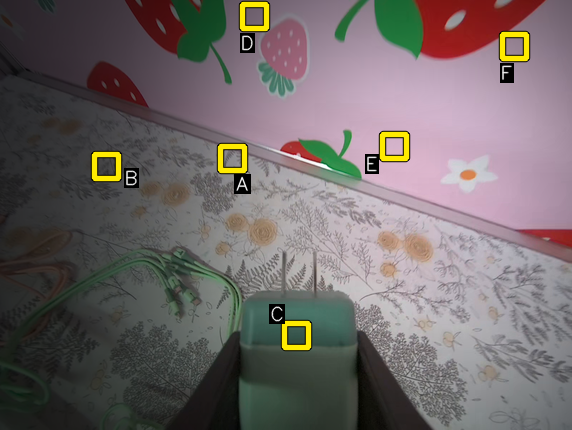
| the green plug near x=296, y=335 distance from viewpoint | 8 centimetres |
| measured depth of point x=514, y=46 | 20 centimetres |
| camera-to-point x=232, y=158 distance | 41 centimetres |
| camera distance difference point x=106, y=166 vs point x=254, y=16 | 12 centimetres |
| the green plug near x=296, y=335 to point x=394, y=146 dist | 32 centimetres |
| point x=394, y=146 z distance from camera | 33 centimetres |
